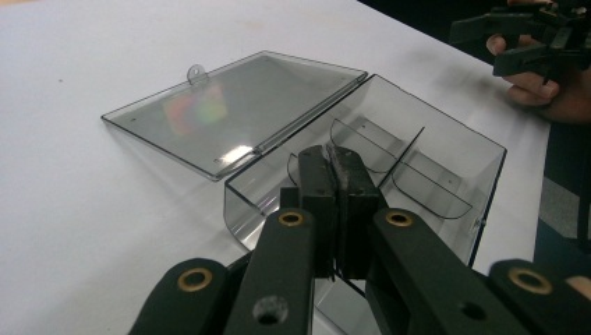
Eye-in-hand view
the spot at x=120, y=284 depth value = 15.3 cm
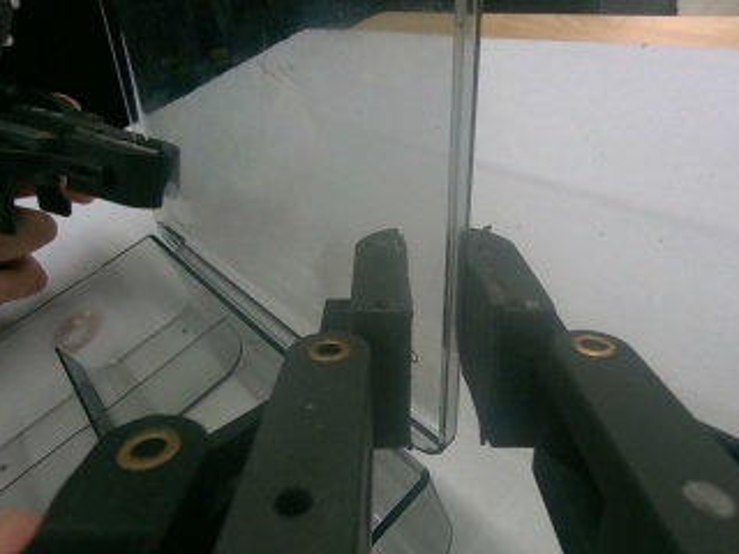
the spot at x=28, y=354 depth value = 21.2 cm
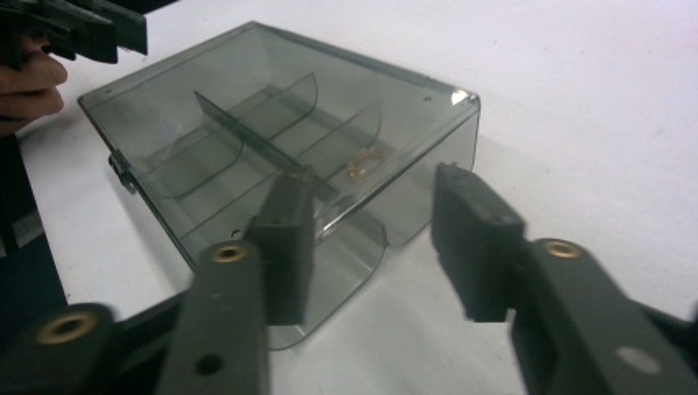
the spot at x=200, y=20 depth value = 41.1 cm
